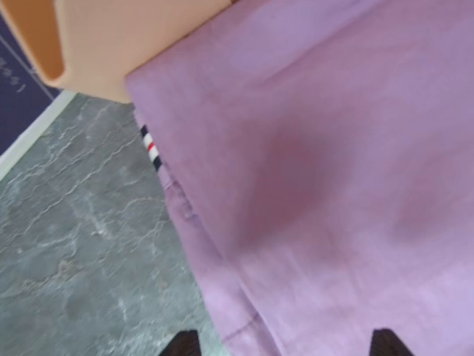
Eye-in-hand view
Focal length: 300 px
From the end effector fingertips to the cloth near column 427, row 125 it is 4 in.
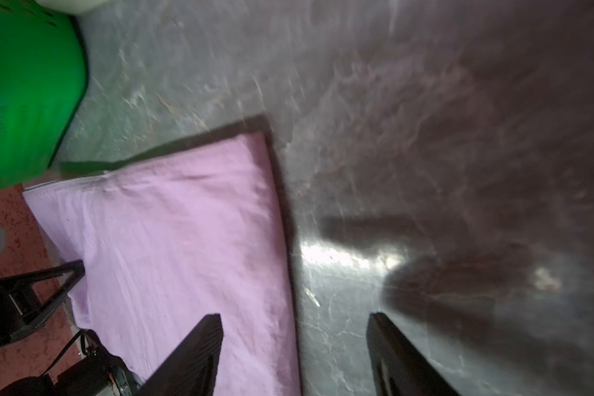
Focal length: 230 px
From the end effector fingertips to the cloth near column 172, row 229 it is 5 in.
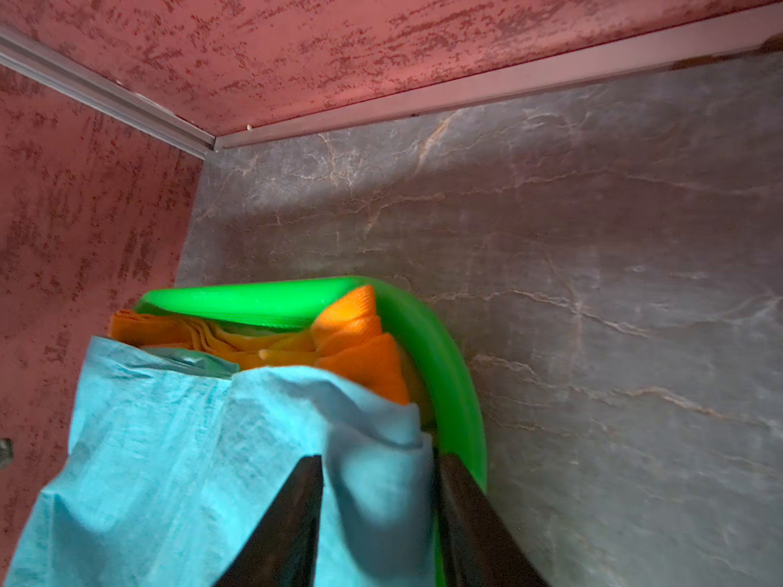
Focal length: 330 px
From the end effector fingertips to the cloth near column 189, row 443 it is 8 in.
